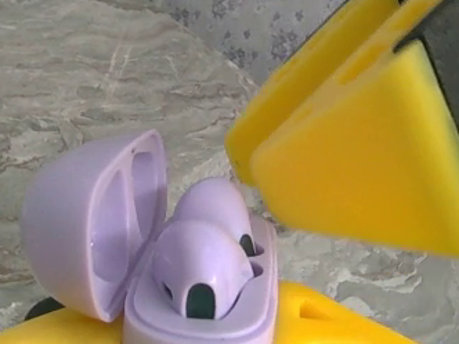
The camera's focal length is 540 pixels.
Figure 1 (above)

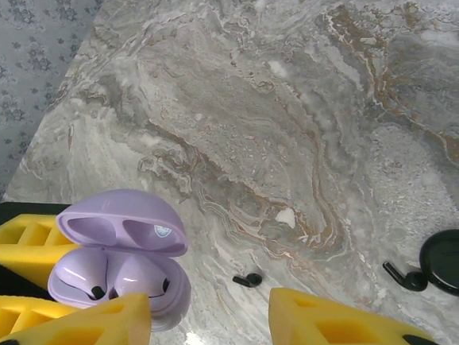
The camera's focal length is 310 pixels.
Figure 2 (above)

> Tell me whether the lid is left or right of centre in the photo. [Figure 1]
left
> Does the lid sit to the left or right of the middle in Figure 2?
left
